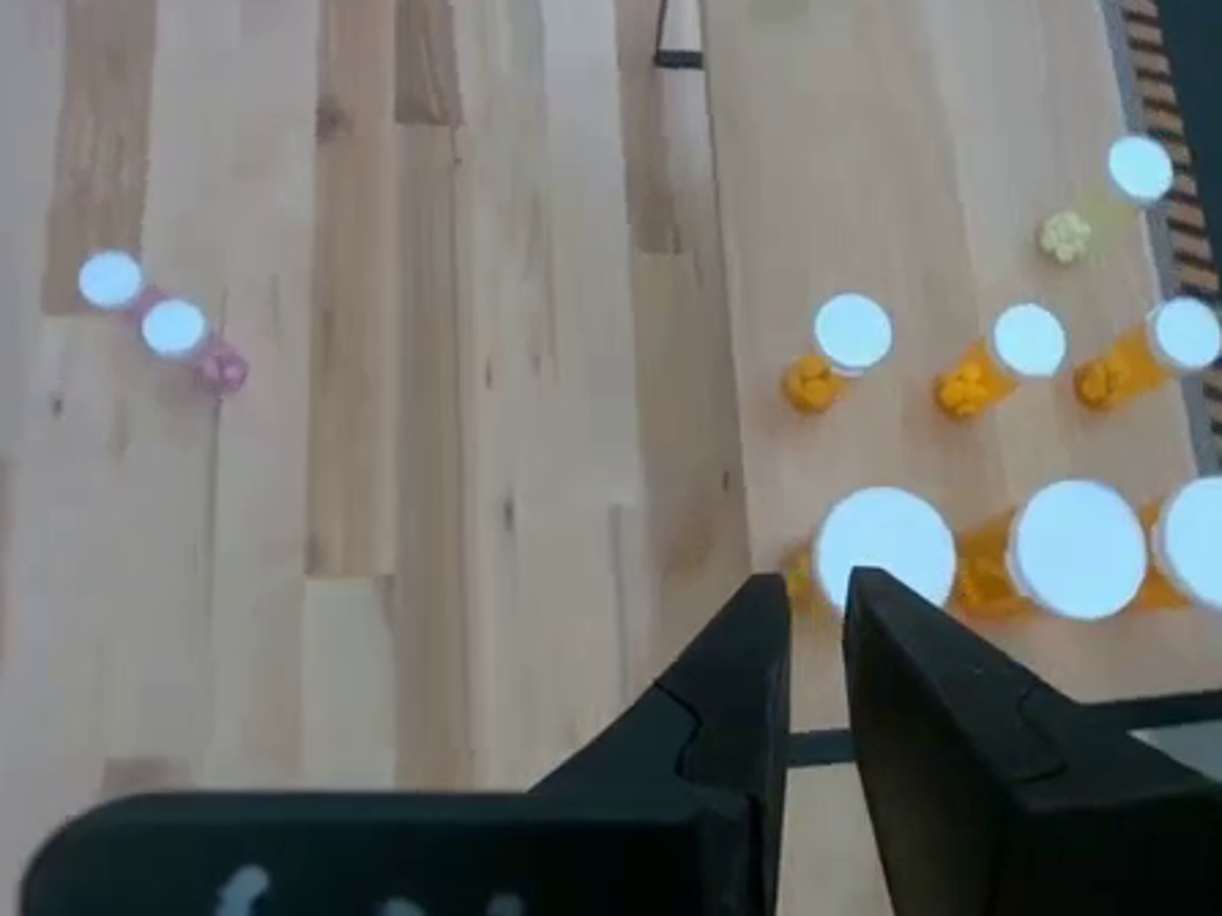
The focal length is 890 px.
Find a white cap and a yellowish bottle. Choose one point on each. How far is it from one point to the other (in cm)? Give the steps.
White cap: pixel (1078, 548), depth: about 28.4 cm
Yellowish bottle: pixel (1015, 356), depth: about 30.6 cm
Gap in the image plane: about 6.5 cm
Depth gap = 30.6 - 28.4 = 2.2 cm
Distance = sqrt(gap in the image plane^2 + depth gap^2) = sqrt(6.5^2 + 2.2^2) = 6.9 cm
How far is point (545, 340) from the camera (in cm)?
49.8
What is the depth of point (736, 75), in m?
0.387
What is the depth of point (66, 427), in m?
0.446
